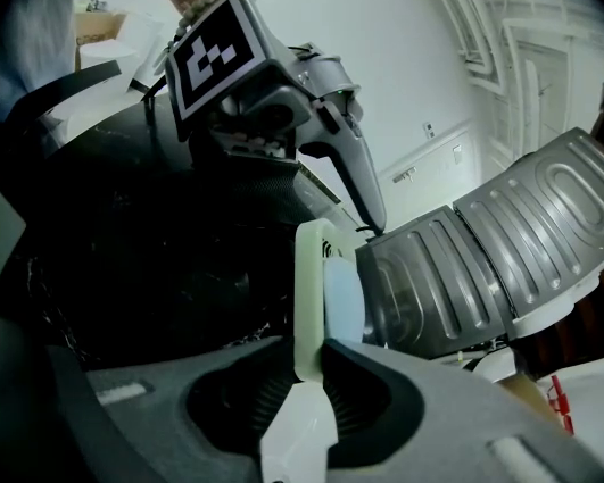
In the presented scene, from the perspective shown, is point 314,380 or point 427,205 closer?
point 314,380

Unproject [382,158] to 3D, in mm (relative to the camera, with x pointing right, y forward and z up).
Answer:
(1018, 1971, 1069)

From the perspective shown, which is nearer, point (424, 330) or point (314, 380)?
point (314, 380)

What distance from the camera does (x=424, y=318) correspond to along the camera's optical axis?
1.564 ft

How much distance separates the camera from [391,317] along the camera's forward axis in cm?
56.3

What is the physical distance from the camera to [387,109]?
1507 mm

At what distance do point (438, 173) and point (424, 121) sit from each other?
86.1 centimetres

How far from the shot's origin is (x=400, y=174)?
2123 millimetres

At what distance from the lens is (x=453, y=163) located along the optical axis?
1.881 m

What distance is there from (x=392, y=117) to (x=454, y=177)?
146.7 cm

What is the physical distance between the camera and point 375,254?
2.432 ft

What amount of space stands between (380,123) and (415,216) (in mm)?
1796

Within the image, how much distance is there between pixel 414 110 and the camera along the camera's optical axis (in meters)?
1.464

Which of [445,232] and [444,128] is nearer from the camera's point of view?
[445,232]

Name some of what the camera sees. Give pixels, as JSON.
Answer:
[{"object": "soap", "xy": [346, 298]}]

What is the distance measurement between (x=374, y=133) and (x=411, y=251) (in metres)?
1.749

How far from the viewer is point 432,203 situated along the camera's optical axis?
2.475 m

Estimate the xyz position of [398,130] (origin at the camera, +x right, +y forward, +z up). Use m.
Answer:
(1.114, 1.671, 1.318)
